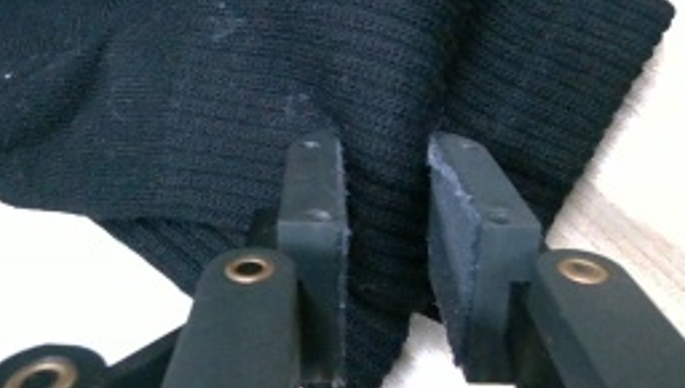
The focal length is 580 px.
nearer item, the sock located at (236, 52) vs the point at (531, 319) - the point at (531, 319)
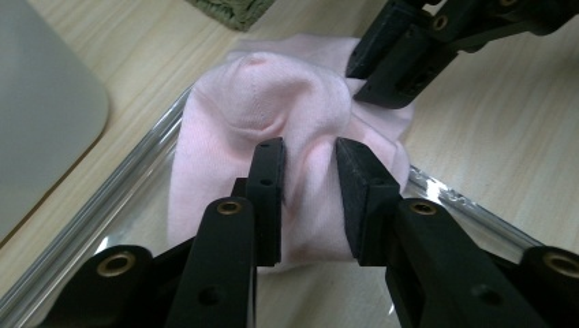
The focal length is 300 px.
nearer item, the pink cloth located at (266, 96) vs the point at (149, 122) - the pink cloth located at (266, 96)
